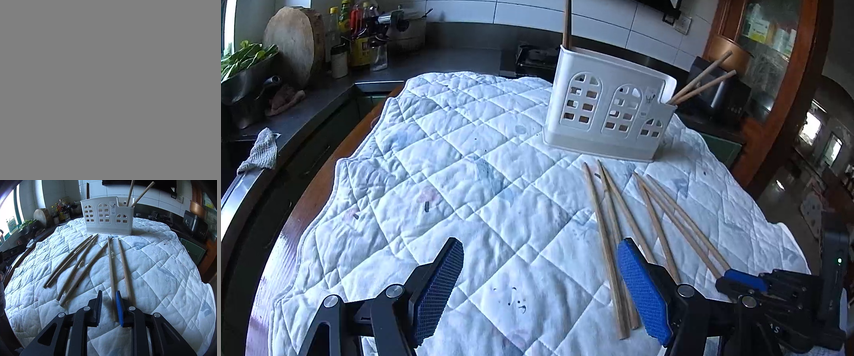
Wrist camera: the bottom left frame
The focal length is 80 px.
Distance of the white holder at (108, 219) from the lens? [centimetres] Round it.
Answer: 24 centimetres
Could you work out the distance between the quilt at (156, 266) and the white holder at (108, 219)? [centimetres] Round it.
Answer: 21 centimetres
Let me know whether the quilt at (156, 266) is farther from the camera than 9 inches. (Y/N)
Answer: N
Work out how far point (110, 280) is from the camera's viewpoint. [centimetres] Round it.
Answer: 15 centimetres
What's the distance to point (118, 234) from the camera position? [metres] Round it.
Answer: 0.28 metres
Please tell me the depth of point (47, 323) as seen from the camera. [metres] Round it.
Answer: 0.10 metres
